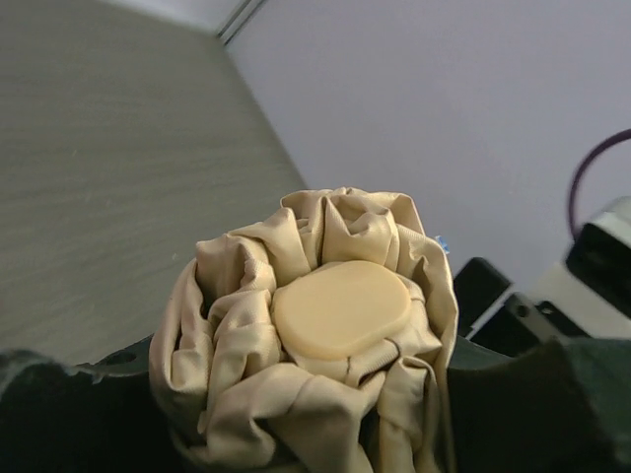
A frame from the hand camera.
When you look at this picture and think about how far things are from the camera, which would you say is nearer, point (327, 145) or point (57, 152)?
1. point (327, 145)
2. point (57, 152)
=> 2
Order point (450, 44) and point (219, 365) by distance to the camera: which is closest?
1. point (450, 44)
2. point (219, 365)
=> 2
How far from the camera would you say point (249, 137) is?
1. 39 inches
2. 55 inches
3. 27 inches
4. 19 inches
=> 3
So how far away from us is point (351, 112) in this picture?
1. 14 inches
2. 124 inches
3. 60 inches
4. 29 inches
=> 4
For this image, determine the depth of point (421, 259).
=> 3 inches
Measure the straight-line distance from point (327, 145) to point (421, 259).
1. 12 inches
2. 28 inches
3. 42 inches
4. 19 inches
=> 2
